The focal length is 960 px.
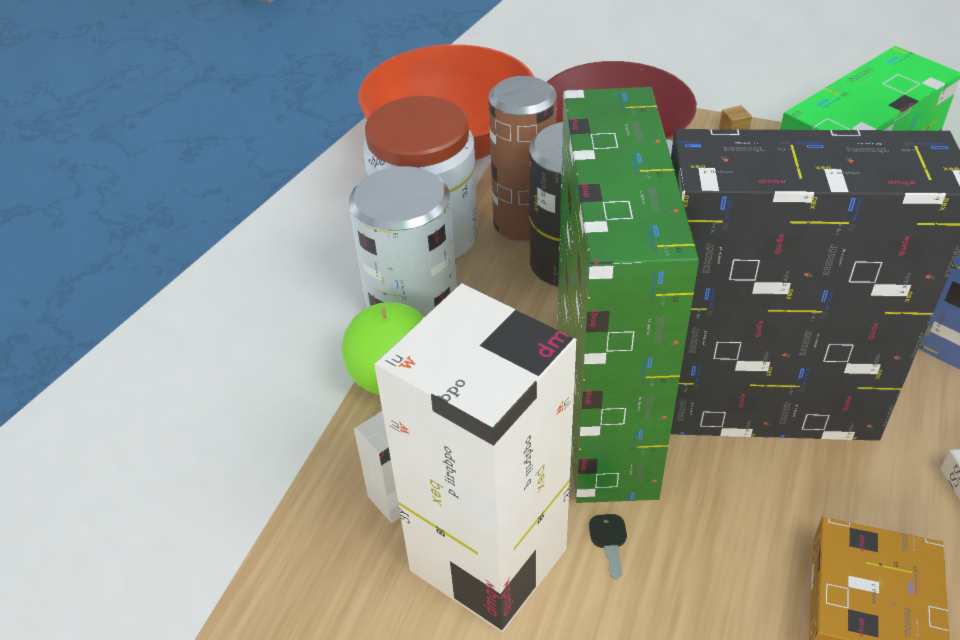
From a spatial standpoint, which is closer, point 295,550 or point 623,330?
point 623,330

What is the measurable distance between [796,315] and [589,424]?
0.467ft

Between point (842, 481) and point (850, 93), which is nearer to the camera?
point (842, 481)

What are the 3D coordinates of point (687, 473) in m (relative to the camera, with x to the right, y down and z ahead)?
(0.140, 0.104, 0.646)

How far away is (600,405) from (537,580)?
0.117 metres

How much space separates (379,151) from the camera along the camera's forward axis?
0.732m

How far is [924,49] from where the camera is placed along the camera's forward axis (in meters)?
1.020

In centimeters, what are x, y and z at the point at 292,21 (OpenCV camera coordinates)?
(-53.7, -85.5, 273.9)

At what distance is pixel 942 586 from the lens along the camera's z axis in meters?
0.551

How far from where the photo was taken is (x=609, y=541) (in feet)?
1.993

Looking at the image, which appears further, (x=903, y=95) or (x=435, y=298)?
(x=903, y=95)

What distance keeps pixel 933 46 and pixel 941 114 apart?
0.620 ft

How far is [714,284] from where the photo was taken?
56.6 cm

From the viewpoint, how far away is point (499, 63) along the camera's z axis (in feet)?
3.087

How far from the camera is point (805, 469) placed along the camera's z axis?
644 mm

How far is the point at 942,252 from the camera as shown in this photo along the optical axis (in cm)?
53.8

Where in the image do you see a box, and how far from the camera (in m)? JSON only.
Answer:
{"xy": [481, 449], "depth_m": 0.450}

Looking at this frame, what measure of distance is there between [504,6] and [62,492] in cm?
74.6
